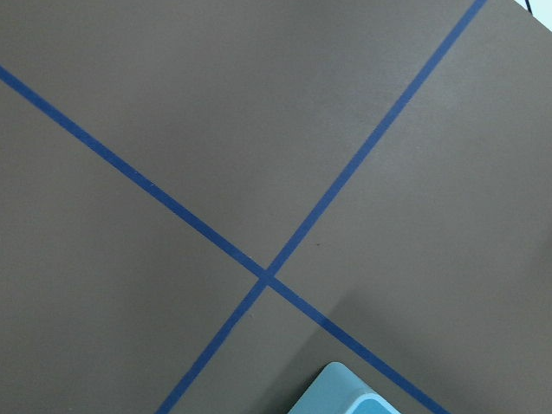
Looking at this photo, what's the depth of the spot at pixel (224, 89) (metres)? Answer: 0.394 m
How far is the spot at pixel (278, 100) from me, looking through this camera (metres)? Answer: 0.399 m
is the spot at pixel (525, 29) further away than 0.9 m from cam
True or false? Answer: false
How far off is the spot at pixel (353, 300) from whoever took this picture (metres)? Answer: 0.400 m
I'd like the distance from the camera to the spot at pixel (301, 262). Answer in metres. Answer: 0.396 m
